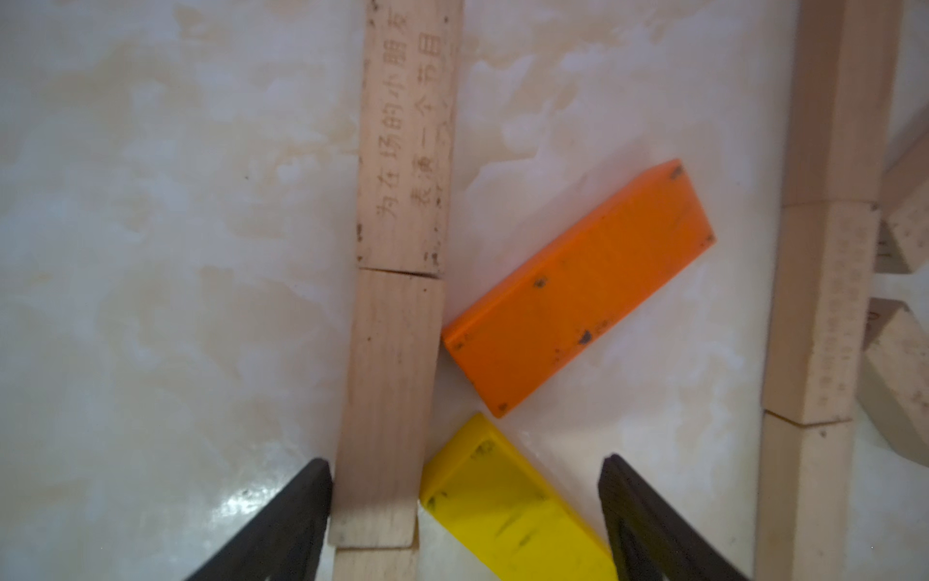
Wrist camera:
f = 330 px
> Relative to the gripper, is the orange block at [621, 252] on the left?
No.
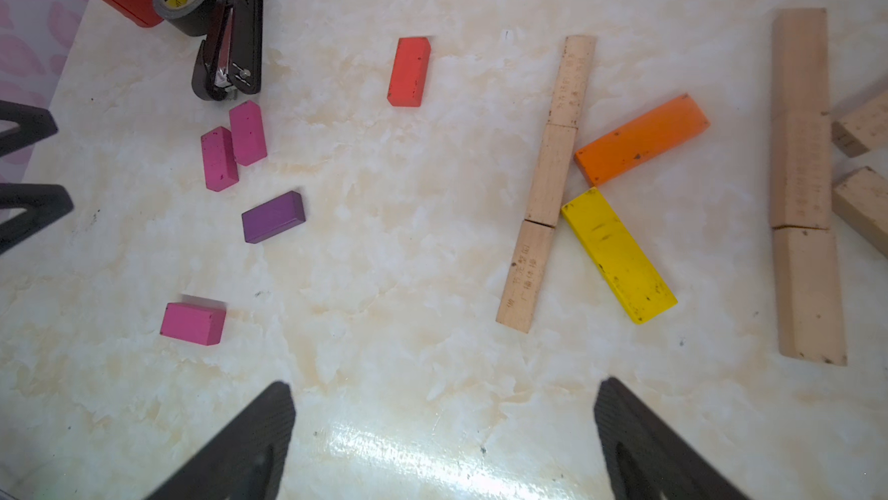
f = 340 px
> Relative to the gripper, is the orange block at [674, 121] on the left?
No.
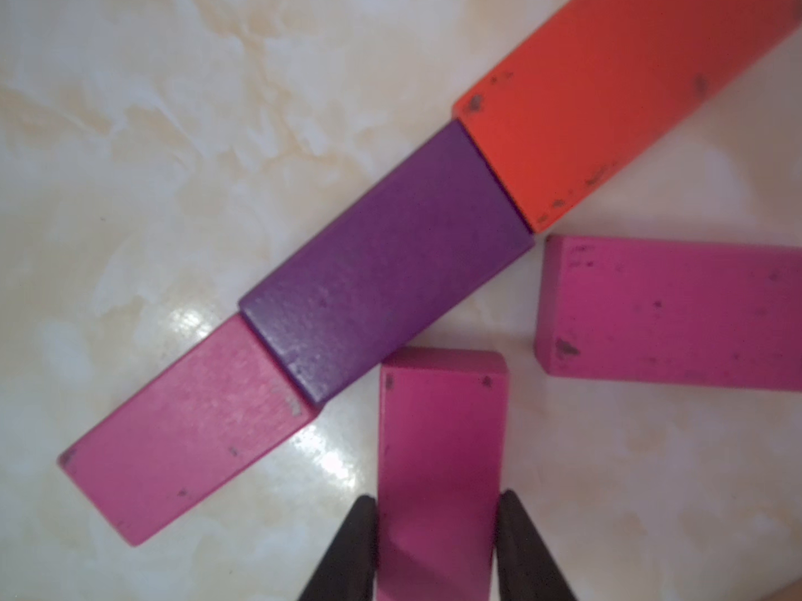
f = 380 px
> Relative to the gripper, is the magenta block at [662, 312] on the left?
No.
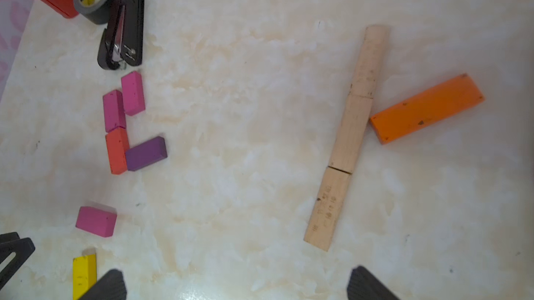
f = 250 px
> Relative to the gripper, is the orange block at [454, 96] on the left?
No.
